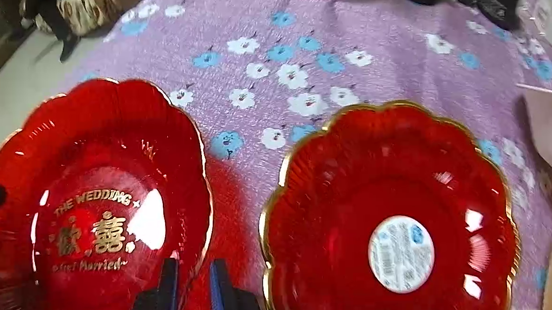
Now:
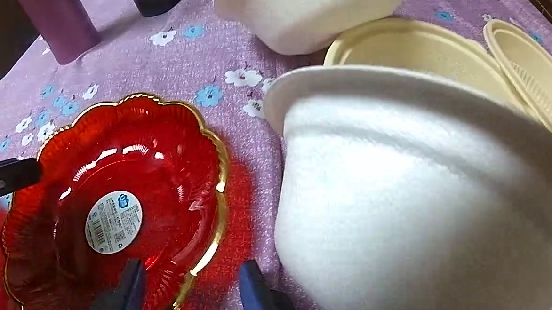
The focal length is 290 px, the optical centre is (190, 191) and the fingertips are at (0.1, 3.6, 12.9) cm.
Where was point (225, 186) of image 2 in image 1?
[514, 285]
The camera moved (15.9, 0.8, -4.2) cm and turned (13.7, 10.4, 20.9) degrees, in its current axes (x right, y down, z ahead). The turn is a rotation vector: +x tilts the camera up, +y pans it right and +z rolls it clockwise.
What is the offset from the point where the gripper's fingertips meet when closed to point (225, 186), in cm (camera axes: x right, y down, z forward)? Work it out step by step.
Match in image 1: (514, 285)
Lens distortion: too large to triangulate
Depth by eye ~ 13.9 cm
Right of the camera = (x - centre x) * depth / focal length = (225 - 190) * 13.9 / 290 = 1.7 cm
Down from the camera = (y - centre y) * depth / focal length = (186 - 191) * 13.9 / 290 = -0.2 cm
Offset = (right, down, depth) - fingertips = (1.7, -0.2, 13.9) - (0.1, 3.6, 12.9) = (1.6, -3.8, 1.0) cm
Would closing now pinch that exact spot? no
